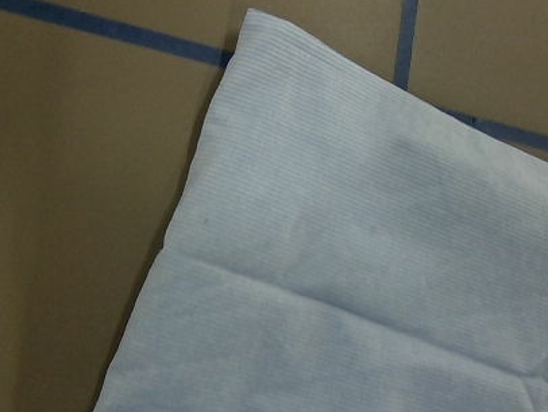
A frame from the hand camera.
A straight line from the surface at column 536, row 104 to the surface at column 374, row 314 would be 17.5 centimeters long.
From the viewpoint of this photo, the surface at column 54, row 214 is 32.2 centimeters away.
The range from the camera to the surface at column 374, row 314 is 35.3 centimeters.
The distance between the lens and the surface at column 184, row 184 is 34.1 centimeters.
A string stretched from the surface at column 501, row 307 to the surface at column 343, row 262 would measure 10.5 centimeters.
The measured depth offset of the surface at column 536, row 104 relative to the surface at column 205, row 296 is 6.7 centimeters.
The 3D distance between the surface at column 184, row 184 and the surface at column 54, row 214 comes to 6.7 centimeters.
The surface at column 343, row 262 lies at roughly 35.2 centimeters from the camera.
